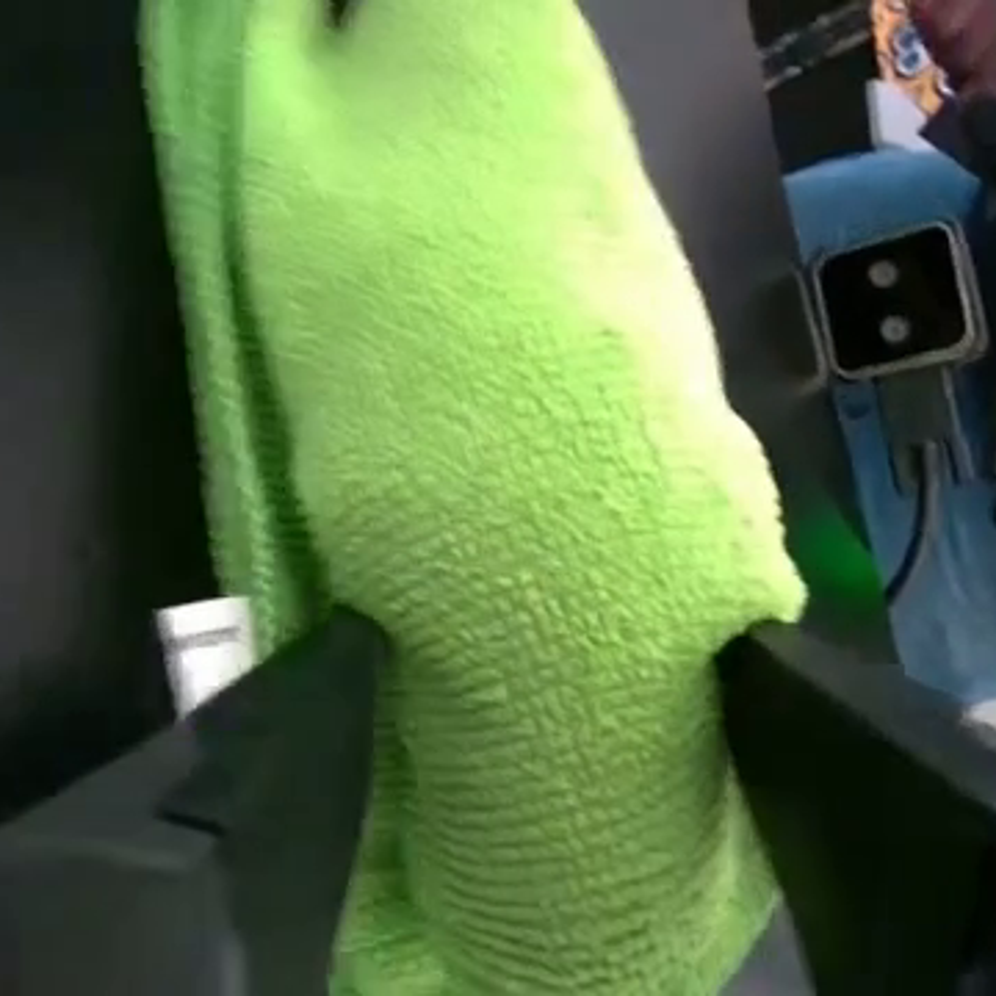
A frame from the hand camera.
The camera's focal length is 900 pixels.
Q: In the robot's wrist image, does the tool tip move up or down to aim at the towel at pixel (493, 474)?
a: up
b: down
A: a
